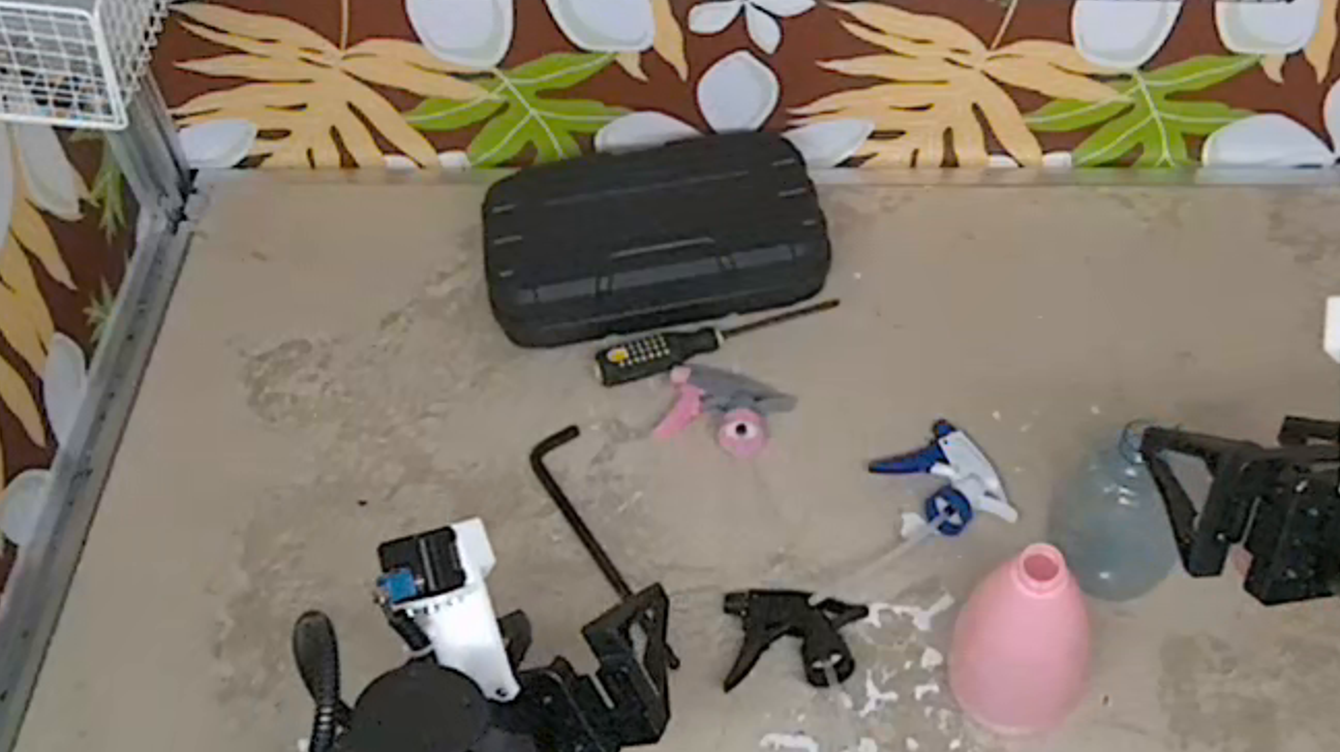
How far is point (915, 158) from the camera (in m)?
1.272
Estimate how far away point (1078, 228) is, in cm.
121.6
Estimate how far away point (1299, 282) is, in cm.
117.5
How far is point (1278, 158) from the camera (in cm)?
126.9
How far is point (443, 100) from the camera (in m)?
1.220
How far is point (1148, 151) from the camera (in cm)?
126.7
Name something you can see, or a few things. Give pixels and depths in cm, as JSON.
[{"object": "pink grey spray nozzle", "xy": [741, 408], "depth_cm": 106.9}, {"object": "black plastic tool case", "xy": [675, 232], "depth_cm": 111.4}, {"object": "black yellow screwdriver", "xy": [652, 354], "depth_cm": 109.7}]
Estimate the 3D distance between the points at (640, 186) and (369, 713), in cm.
57.6
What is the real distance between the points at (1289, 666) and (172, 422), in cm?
79.0
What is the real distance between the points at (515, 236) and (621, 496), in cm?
21.6
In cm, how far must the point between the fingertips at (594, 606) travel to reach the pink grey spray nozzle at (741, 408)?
25.6
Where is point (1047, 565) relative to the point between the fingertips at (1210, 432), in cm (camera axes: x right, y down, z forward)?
-6.8, 8.1, 9.4
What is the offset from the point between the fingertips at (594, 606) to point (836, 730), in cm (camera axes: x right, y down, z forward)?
13.6, 9.0, 7.8
